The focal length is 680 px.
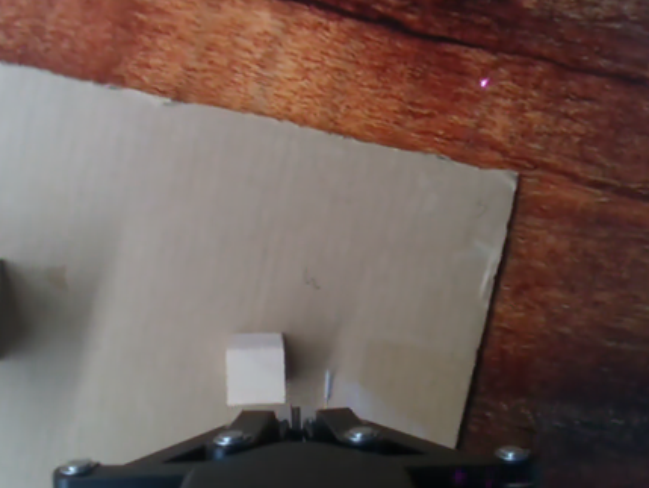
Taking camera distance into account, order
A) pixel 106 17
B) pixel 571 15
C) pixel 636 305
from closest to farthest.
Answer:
1. pixel 106 17
2. pixel 571 15
3. pixel 636 305

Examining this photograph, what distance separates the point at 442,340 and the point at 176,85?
0.665 feet

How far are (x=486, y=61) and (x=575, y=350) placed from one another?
6.85 inches

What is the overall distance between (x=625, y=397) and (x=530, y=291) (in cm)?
8.8

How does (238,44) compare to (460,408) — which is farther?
(460,408)

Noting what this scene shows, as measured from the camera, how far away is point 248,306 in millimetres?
374

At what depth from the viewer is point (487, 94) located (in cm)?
37.7

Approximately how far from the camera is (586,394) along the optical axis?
0.408m

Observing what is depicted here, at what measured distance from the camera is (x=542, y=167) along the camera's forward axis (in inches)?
15.22

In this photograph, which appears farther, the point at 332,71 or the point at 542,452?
the point at 542,452

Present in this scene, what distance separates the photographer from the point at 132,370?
0.373 meters

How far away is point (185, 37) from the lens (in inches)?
14.05

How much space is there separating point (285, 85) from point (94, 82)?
100 millimetres

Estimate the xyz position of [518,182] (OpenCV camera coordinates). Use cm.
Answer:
(10.9, -3.4, 38.6)

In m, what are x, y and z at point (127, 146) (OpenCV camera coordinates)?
(-0.104, -0.051, 0.357)

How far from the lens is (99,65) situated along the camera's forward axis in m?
0.355

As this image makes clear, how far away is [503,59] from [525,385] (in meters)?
0.186

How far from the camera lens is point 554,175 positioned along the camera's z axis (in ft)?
1.273

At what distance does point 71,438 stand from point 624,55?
0.370m

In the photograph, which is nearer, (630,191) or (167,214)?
(167,214)

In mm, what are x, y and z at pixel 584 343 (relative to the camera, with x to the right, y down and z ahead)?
(151, 57, 403)

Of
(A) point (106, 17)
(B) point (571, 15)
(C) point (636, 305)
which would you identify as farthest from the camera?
(C) point (636, 305)

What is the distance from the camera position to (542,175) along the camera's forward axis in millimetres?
387
